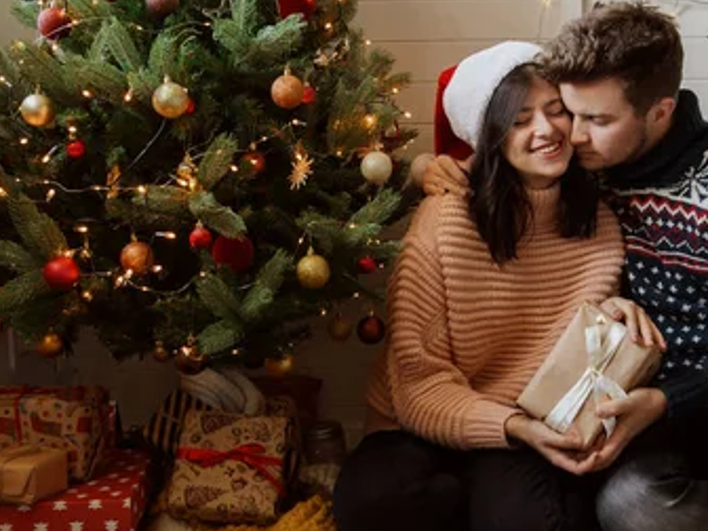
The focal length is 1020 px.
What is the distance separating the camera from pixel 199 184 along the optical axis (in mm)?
1507

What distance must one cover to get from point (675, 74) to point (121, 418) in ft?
4.32

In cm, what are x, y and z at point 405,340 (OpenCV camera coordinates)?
(8, 11, 157)

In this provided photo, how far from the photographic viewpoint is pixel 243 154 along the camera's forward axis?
1577mm

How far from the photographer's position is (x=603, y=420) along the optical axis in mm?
1447

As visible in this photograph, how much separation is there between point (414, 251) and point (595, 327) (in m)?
0.31

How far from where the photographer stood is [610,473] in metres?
1.49

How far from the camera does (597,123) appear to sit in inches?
58.6

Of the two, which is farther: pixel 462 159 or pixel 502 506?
pixel 462 159

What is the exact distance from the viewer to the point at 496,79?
153 centimetres

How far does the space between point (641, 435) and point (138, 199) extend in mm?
819

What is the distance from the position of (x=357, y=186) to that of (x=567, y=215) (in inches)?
13.4

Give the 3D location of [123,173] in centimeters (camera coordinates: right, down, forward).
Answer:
(-35, -14, 159)

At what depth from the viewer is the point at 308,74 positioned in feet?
5.18

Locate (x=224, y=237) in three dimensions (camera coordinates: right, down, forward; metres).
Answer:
(-0.19, -0.04, 1.51)

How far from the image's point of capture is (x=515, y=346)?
5.37 feet

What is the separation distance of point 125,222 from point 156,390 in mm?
680

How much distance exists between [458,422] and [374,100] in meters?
0.53

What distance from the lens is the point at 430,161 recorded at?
5.57 feet
